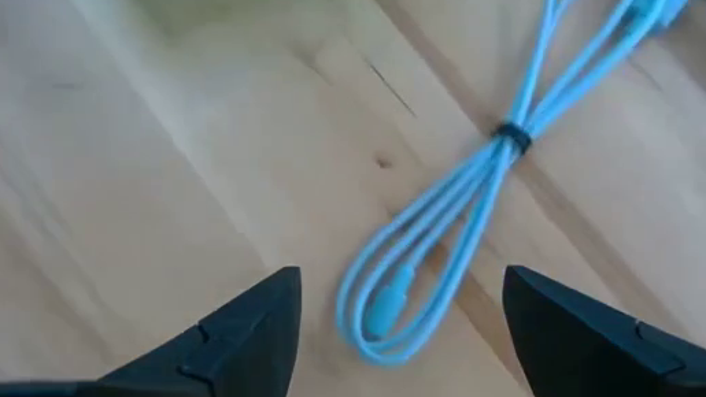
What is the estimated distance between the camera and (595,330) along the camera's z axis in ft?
0.227

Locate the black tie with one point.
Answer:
[510, 133]

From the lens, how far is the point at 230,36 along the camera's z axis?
6.35 inches

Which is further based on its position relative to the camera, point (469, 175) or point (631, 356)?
point (469, 175)

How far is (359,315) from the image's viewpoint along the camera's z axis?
146mm

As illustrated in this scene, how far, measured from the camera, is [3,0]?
0.167m

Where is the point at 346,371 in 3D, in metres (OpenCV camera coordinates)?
(-0.002, 0.058, 0.147)

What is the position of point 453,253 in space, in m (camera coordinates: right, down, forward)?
(0.033, 0.018, 0.146)

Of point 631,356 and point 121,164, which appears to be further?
point 121,164

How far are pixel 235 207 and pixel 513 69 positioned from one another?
10.9 centimetres

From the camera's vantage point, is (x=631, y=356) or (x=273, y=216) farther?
(x=273, y=216)

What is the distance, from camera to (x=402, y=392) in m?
0.146

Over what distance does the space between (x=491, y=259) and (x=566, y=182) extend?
3.7cm

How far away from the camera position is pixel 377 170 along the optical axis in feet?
0.505

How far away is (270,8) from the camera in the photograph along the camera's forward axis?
162 mm

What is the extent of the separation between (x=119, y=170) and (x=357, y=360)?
0.106 m

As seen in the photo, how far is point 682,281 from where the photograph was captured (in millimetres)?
145

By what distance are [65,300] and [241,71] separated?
3.93 inches
